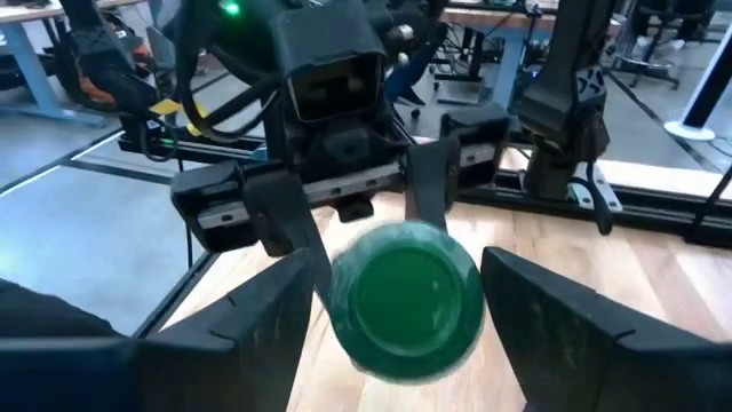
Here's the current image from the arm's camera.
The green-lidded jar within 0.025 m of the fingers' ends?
yep
